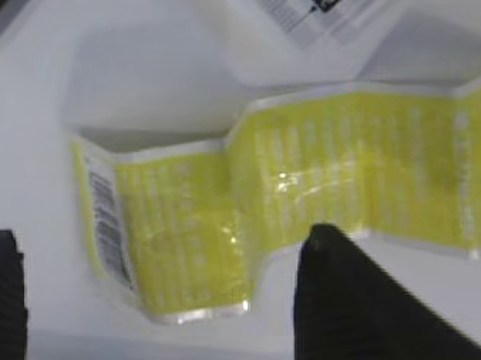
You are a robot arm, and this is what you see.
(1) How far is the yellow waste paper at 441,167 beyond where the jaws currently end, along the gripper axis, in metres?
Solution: 0.024 metres.
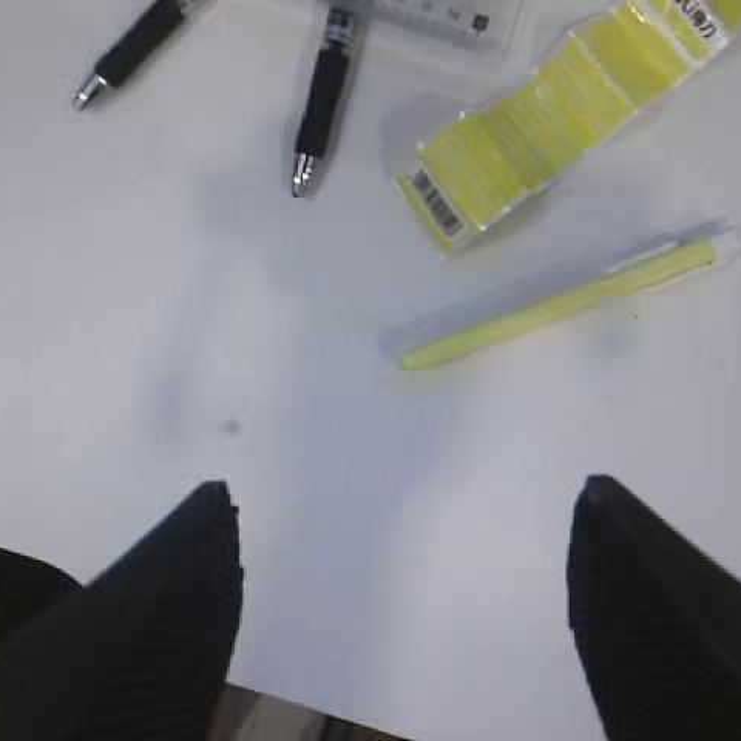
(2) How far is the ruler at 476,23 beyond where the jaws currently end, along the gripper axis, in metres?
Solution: 0.190 metres.
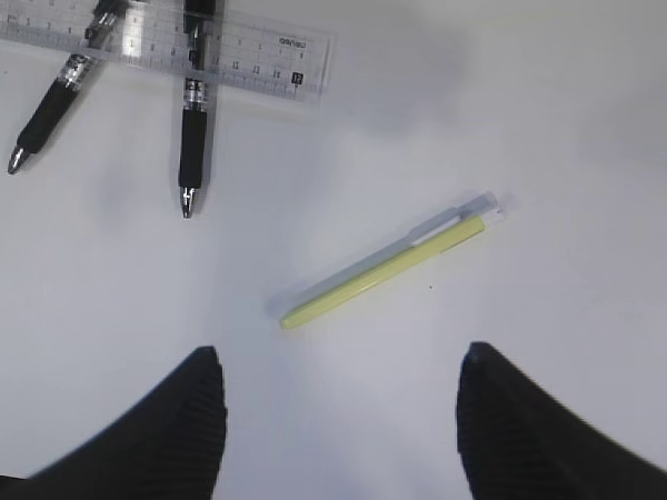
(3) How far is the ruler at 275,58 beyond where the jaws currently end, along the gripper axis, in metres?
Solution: 0.175 metres.
